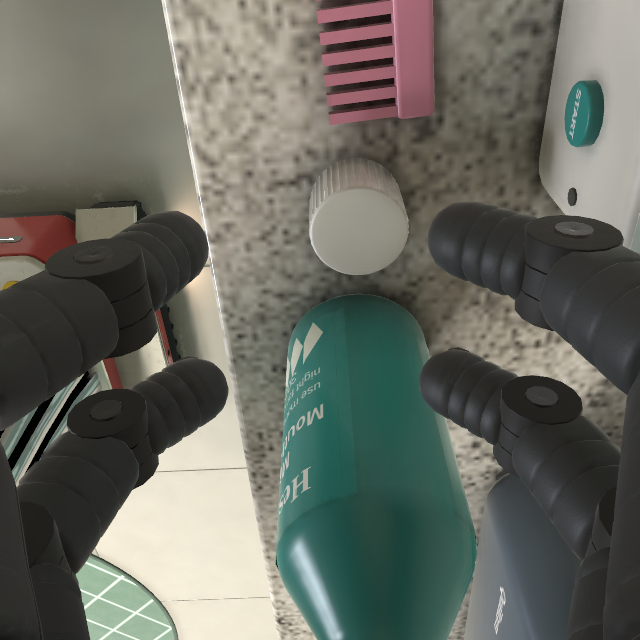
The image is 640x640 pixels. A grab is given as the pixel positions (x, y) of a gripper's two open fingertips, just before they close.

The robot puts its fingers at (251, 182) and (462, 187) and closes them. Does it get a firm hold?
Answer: Yes

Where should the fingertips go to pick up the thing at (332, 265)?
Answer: [[292, 199], [419, 204]]

